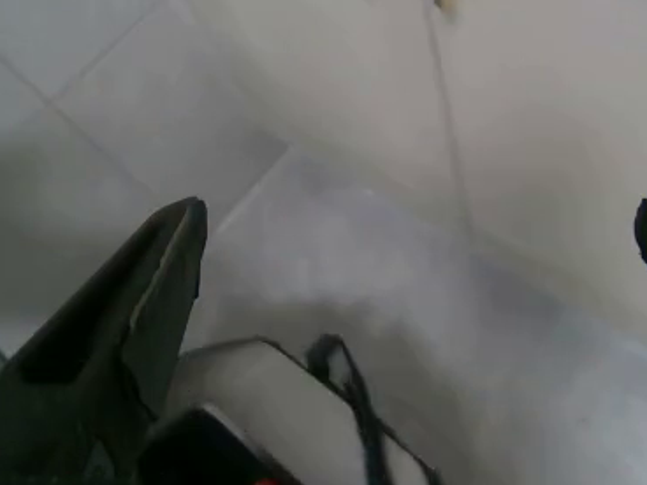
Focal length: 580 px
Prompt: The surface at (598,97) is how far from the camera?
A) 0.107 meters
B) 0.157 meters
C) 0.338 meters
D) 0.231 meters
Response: C

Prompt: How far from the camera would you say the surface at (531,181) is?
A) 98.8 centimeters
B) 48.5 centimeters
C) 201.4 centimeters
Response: B

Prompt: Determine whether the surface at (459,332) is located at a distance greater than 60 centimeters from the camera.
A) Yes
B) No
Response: A

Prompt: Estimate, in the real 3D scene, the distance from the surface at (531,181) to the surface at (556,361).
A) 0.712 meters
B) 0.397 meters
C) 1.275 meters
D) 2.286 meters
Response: B

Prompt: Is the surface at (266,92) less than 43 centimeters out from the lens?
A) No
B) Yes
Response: A

